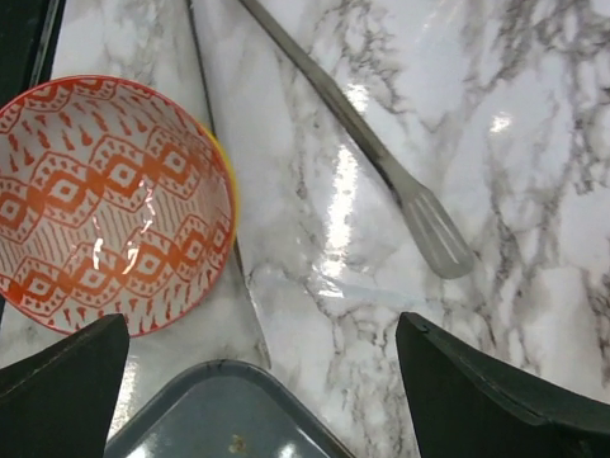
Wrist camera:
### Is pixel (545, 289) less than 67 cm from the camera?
yes

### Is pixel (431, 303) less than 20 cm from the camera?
no

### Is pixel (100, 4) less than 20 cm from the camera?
no

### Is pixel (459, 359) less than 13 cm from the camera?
yes

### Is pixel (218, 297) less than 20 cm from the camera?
no

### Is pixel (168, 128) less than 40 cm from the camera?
yes

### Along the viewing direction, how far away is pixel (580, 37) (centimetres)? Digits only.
35.0

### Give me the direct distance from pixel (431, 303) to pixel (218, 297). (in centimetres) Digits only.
13.2

